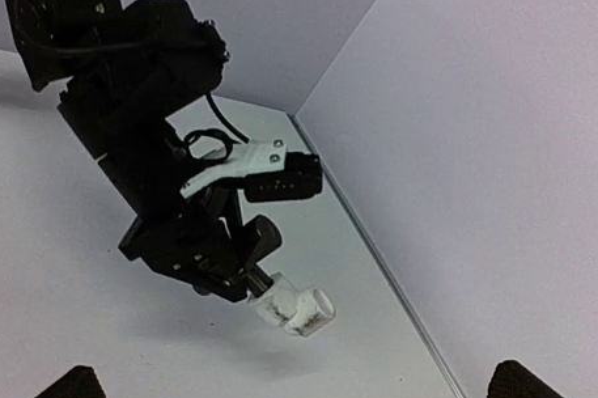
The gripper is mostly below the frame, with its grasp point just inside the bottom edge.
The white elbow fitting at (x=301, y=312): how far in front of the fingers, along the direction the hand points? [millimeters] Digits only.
196
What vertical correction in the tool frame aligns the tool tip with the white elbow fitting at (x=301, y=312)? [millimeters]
down 170
